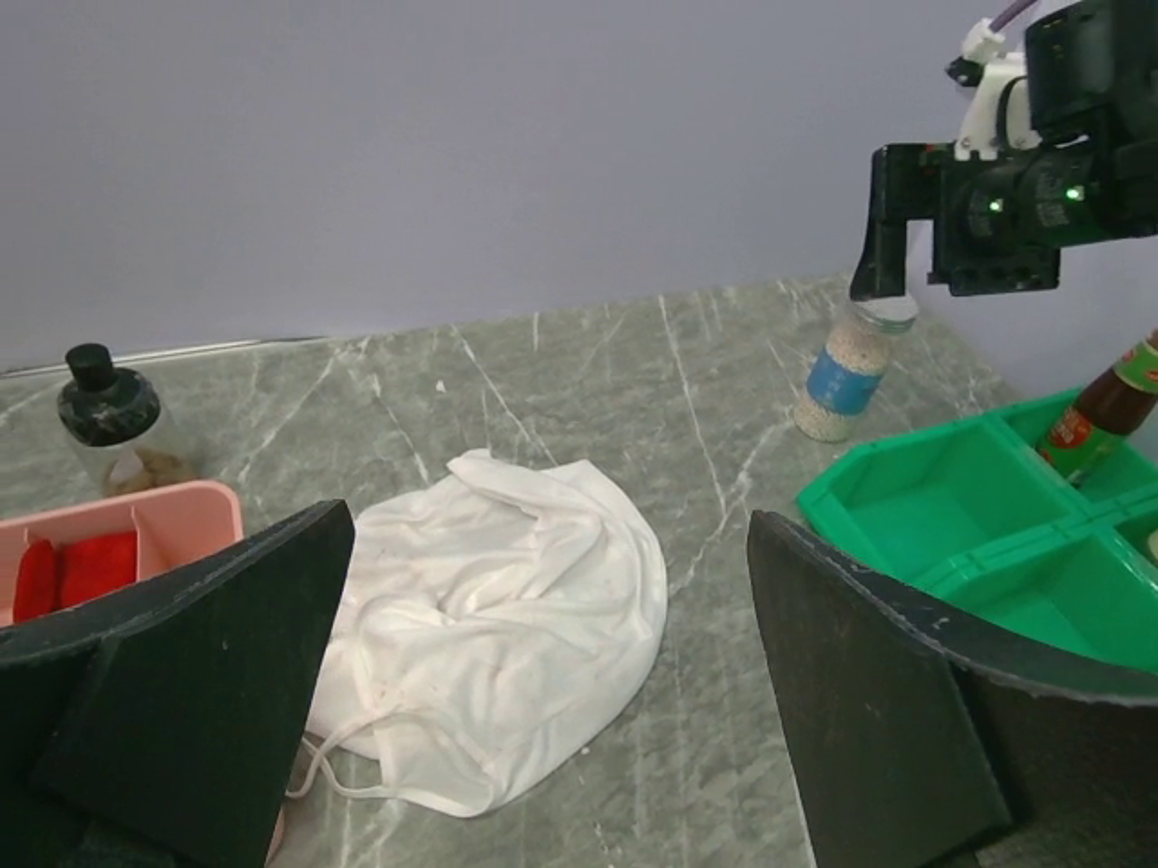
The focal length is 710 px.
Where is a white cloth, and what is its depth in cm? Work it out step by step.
Pixel: (503, 606)
Opposite edges: (465, 815), (516, 466)
Size in pixels = sqrt((516 - 465)**2 + (815 - 466)**2) = 353 px
Actual size ~ 25.5 cm
Depth = focal length * actual size / size in pixels = 710 * 25.5 / 353 = 51.3 cm
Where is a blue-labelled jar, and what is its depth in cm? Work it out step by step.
Pixel: (854, 360)
Opposite edges: (824, 347), (880, 379)
Size in pixels = sqrt((880 - 824)**2 + (379 - 347)**2) = 64 px
Actual size ~ 5.6 cm
Depth = focal length * actual size / size in pixels = 710 * 5.6 / 64 = 62.1 cm
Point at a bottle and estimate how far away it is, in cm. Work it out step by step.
Pixel: (1111, 407)
Opposite edges: (1090, 384), (1136, 430)
Size in pixels = sqrt((1136 - 1090)**2 + (430 - 384)**2) = 65 px
Actual size ~ 5.2 cm
Depth = focal length * actual size / size in pixels = 710 * 5.2 / 65 = 56.8 cm
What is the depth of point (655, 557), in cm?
55.5
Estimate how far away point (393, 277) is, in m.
0.691
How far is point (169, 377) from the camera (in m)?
0.643
